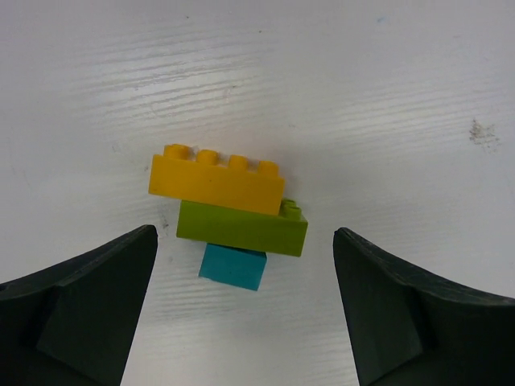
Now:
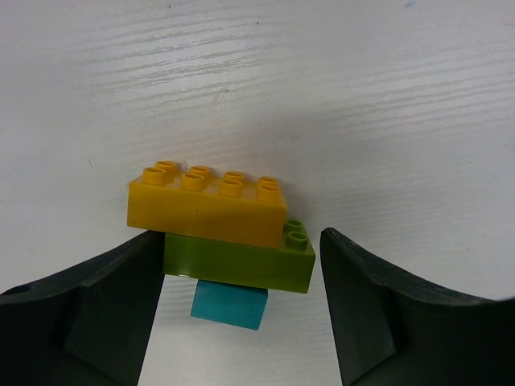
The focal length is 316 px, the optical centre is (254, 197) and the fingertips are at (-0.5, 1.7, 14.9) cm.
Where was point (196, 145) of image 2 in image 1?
[207, 132]
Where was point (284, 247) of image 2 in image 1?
[281, 215]
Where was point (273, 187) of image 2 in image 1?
[274, 165]
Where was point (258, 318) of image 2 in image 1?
[258, 279]
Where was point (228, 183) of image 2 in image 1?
[235, 159]
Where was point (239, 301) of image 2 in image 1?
[241, 264]
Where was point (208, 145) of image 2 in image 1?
[218, 132]
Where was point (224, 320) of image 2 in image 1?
[228, 281]
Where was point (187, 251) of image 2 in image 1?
[199, 216]
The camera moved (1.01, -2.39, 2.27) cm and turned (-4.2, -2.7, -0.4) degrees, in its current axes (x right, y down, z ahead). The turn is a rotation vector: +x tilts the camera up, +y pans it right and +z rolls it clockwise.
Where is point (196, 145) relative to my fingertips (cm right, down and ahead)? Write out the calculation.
Match in image 1: (207, 132)
Lens distortion: small
Without the rotation = (207, 132) rotated by (4.2, 2.7, 0.4) degrees = (222, 108)
Shift in y = 108 − 145 = -37 px
Pixels from centre = 108 − 197 = -89 px
Depth = (focal length × move down − pixels from centre × move ahead) / shift = (316 × (-2.39) − (-89) × 2.27) / (-37) = (-755.24 − (-202.03)) / (-37) = -553.21 / (-37) = 15.0 cm
Right of the camera = (x − centre x) × depth / focal length = (196 − 254) × 15.0 / 316 = -2.8 cm
Down from the camera = (y − centre y) × depth / focal length = (145 − 197) × 15.0 / 316 = -2.5 cm
Offset = (right, down, depth) − fingertips = (-2.8, -2.5, 15.0) − (-0.5, 1.7, 14.9) = (-2.3, -4.2, 0.1) cm
Between the fingers? no
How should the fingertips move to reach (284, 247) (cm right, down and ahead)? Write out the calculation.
Match in image 1: (281, 215)
Lens distortion: small
Without the rotation = (281, 215) rotated by (4.2, 2.7, 0.4) degrees = (296, 192)
Shift in y = 192 − 247 = -55 px
Pixels from centre = 192 − 197 = -5 px
Depth = (focal length × move down − pixels from centre × move ahead) / shift = (316 × (-2.39) − (-5) × 2.27) / (-55) = (-755.24 − (-11.35)) / (-55) = -743.89 / (-55) = 13.5 cm
Right of the camera = (x − centre x) × depth / focal length = (284 − 254) × 13.5 / 316 = 1.3 cm
Down from the camera = (y − centre y) × depth / focal length = (247 − 197) × 13.5 / 316 = 2.1 cm
Offset = (right, down, depth) − fingertips = (1.3, 2.1, 13.5) − (-0.5, 1.7, 14.9) = (1.8, 0.4, -1.4) cm
Between the fingers? yes
